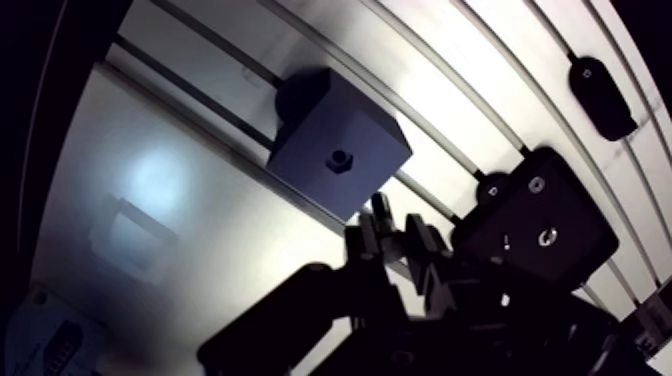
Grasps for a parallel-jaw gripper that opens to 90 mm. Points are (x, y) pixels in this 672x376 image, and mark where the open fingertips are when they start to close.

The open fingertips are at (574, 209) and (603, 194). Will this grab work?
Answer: Yes

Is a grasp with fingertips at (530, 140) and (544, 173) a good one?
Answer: Yes

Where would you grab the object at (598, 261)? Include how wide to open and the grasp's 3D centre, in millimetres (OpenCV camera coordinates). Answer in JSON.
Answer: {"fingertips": [[572, 201], [588, 175]], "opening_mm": 34, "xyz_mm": [281, -3, 348]}

